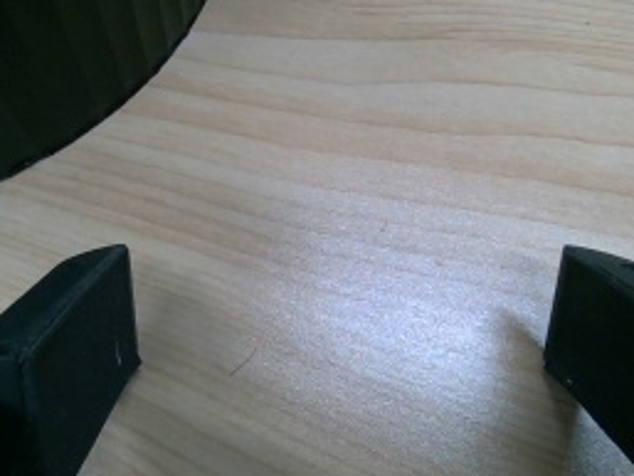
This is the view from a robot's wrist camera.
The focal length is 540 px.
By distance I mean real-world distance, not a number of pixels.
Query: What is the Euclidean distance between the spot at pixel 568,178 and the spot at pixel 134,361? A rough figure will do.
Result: It comes to 10 cm.
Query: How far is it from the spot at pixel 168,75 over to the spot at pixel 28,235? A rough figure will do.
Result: Roughly 5 cm in a straight line.
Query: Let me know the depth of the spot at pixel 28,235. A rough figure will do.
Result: Its depth is about 11 cm.
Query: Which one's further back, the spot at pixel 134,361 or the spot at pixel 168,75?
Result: The spot at pixel 168,75, it's more distant.
